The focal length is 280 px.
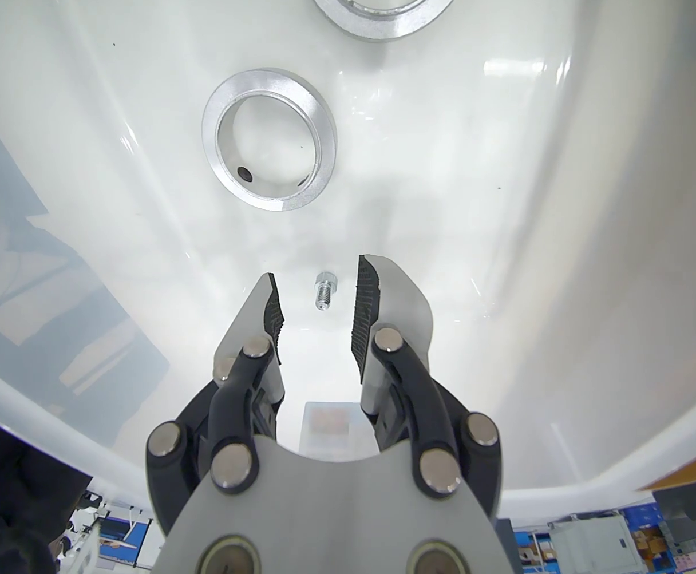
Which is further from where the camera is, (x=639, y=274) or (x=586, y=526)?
(x=586, y=526)

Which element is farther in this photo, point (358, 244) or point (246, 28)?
point (358, 244)

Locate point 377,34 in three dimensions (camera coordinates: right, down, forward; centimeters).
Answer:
(0.9, -8.0, 8.3)

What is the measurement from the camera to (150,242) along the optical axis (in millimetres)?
143

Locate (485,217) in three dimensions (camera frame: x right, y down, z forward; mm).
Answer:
(65, -33, 132)

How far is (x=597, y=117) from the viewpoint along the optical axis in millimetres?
100

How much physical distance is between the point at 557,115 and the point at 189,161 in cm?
15.2

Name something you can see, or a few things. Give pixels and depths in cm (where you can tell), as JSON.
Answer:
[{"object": "small silver bolt", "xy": [322, 291], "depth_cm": 15.2}, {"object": "ring", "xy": [268, 139]}]

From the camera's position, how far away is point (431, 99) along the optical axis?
0.10m

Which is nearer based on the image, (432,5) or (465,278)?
(432,5)

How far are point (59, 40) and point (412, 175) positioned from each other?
14.3 centimetres

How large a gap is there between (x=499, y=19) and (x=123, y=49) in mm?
131

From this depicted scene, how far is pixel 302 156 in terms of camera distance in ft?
0.37

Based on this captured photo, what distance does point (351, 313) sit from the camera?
0.18 meters

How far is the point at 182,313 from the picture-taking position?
0.588 feet

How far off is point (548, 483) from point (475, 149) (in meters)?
0.14

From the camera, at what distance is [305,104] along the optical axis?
0.10 meters

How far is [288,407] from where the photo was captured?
26.6 centimetres
